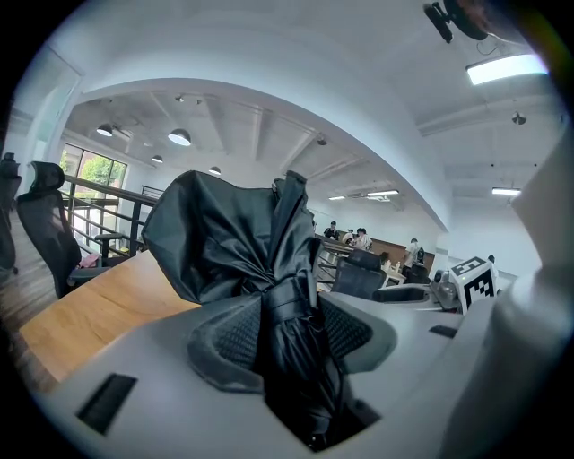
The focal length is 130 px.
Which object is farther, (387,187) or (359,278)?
(387,187)

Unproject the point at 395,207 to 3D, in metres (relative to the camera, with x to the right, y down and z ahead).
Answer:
(3.962, -0.767, 4.125)

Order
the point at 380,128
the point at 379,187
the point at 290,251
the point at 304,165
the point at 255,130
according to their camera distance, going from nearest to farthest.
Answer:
the point at 290,251 < the point at 380,128 < the point at 255,130 < the point at 379,187 < the point at 304,165

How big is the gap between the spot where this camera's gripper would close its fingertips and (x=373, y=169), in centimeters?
469.5

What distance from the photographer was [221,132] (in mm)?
3791

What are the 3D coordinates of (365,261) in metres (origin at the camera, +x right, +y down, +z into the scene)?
(0.779, 0.327, 1.218)

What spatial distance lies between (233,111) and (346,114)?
10.838 ft

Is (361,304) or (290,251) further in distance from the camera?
(290,251)

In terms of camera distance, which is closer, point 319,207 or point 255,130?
point 255,130

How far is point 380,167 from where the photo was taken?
151.3 centimetres

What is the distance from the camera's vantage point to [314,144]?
3582 millimetres

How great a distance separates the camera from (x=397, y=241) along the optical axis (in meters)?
3.855

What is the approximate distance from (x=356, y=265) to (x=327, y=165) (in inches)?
167.59

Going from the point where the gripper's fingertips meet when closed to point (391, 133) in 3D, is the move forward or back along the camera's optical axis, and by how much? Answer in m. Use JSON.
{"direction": "forward", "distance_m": 1.288}

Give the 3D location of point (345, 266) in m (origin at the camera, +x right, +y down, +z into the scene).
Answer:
(0.588, 0.384, 1.268)

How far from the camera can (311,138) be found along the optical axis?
3129 mm

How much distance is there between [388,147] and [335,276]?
177.0 cm

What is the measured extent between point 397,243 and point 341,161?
10.918 feet

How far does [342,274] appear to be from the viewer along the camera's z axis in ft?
4.075

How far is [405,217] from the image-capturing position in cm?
377.6

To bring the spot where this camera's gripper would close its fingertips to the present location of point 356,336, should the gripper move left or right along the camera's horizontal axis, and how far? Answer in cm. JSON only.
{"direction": "right", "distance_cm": 2.7}

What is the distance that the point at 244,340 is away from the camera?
0.069 meters

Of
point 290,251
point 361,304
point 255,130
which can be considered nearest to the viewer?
point 361,304

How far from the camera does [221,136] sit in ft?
13.340

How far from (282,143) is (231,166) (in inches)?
99.31

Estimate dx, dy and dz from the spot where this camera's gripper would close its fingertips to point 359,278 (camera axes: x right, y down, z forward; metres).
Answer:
(0.686, 0.428, 1.062)

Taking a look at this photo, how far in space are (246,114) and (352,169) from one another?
363.8 centimetres
